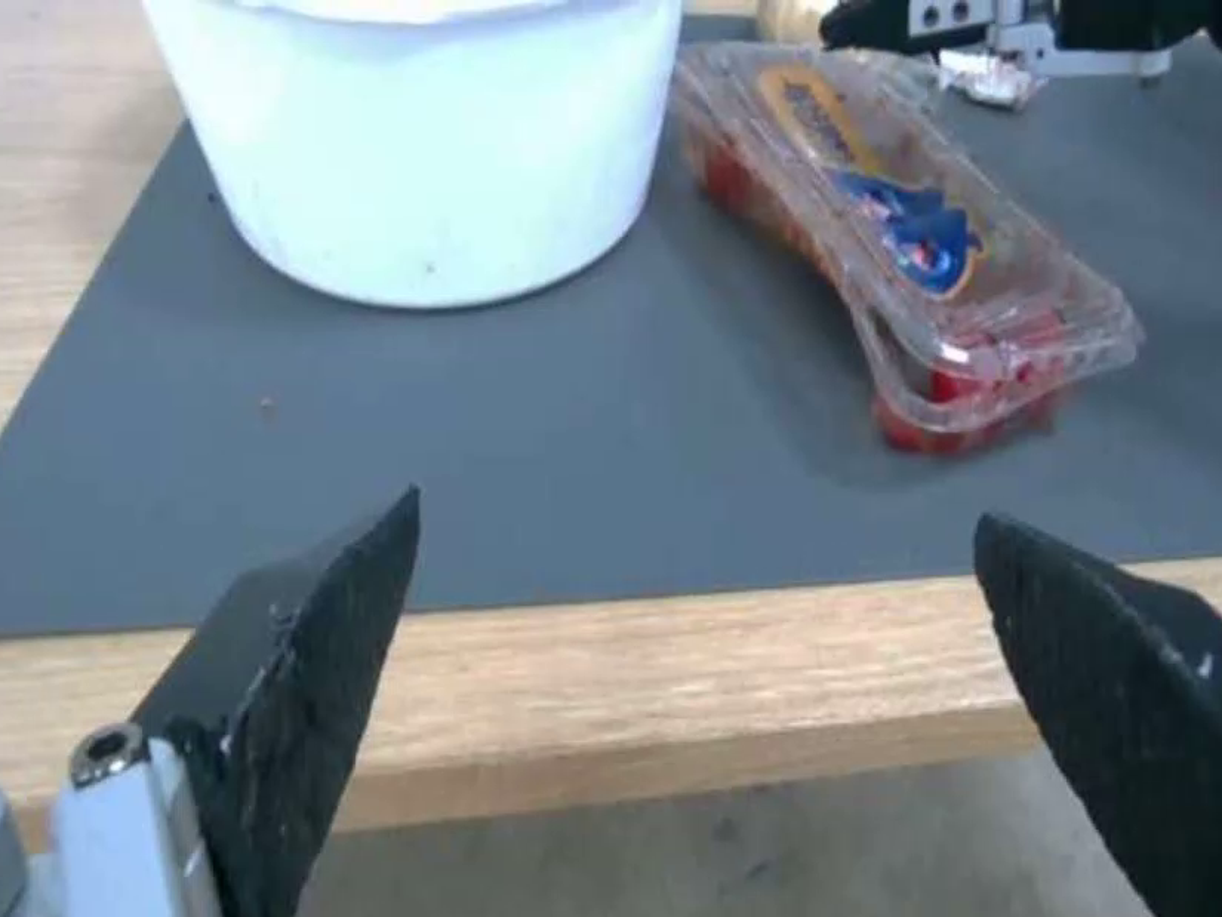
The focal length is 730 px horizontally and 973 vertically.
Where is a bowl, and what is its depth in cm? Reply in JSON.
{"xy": [433, 147], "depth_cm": 22.6}
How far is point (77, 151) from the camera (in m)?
0.318
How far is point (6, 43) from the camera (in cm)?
37.7
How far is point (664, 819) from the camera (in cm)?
95.4
